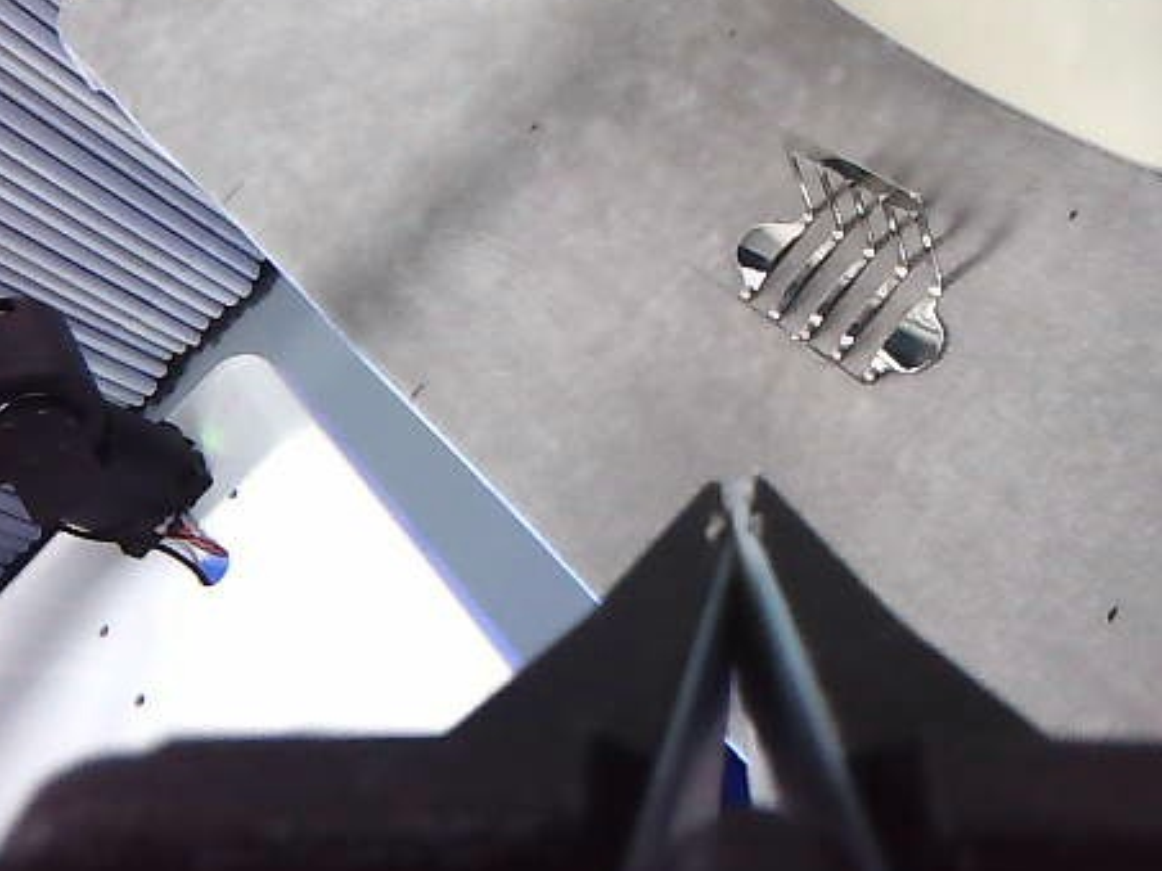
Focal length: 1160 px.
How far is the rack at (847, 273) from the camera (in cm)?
53.3
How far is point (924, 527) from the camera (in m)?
0.455
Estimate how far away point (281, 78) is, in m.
0.738
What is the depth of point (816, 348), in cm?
50.7
